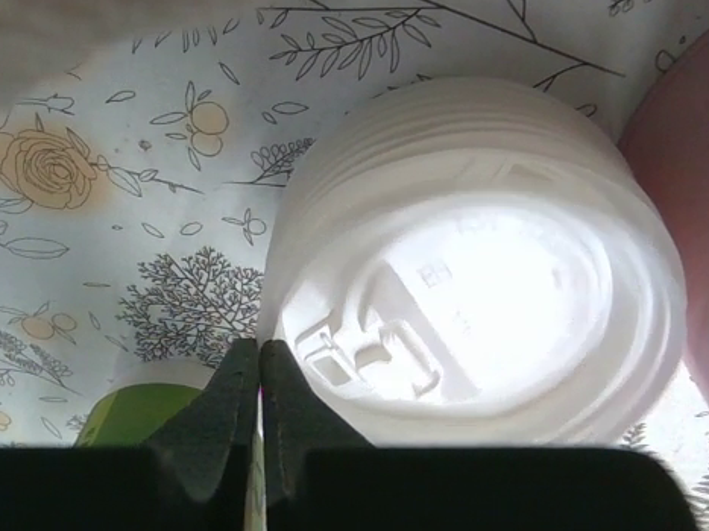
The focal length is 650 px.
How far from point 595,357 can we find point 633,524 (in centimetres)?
13.7

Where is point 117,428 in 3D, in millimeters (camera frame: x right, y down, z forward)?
(-76, 52, 201)

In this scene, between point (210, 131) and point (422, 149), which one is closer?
point (422, 149)

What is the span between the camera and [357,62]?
0.164m

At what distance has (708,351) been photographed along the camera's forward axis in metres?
0.145

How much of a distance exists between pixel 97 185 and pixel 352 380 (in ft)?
0.306

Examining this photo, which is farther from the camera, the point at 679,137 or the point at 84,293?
the point at 84,293

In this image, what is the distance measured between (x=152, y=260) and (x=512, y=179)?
11.7cm

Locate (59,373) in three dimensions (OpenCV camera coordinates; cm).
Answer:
(-11.1, 4.1, 23.4)

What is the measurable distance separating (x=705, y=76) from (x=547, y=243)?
5.5 cm

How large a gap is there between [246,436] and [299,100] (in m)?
0.106

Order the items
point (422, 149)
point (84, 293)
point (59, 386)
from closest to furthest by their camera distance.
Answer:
point (422, 149), point (84, 293), point (59, 386)

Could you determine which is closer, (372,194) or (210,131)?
(372,194)

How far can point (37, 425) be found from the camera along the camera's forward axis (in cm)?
25.3

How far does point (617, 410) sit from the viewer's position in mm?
166

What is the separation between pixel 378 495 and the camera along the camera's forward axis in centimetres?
3.3

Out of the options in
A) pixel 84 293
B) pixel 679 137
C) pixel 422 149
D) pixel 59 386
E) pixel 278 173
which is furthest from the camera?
pixel 59 386

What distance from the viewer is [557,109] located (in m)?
0.159

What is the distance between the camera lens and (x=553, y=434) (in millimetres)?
171

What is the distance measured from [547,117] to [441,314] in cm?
5.0

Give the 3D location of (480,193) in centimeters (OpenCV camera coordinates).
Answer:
(2.5, -1.5, 13.5)

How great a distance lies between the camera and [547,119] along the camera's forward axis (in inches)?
5.83

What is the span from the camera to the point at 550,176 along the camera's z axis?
0.444ft
